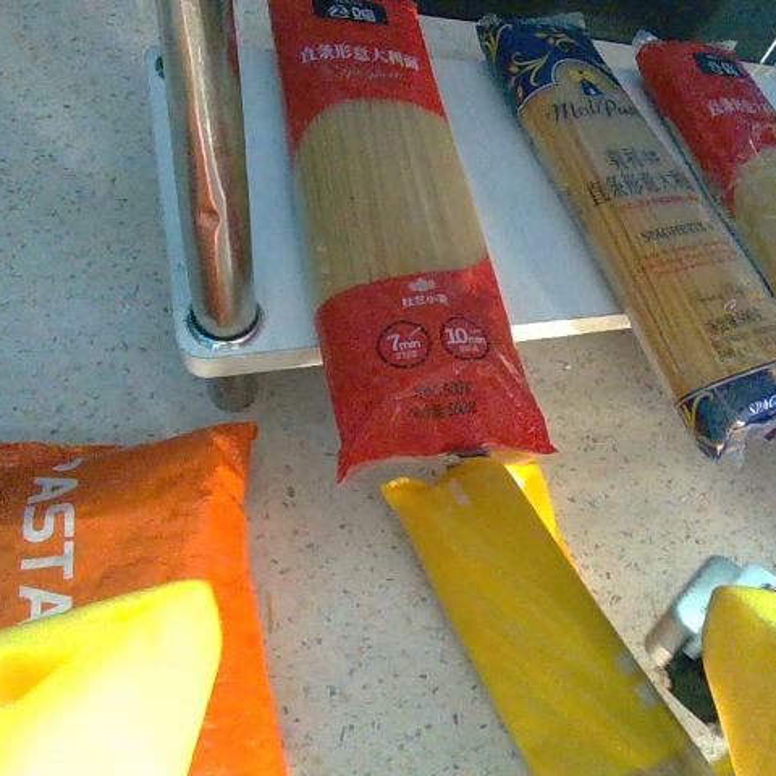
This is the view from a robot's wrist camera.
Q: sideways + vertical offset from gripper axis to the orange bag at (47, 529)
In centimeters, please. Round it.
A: left by 15, then down by 7
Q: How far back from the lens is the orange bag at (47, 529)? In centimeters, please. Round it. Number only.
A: 22
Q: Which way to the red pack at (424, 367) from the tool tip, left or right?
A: left
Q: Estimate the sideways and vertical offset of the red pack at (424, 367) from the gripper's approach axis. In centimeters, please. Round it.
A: left by 1, then down by 3
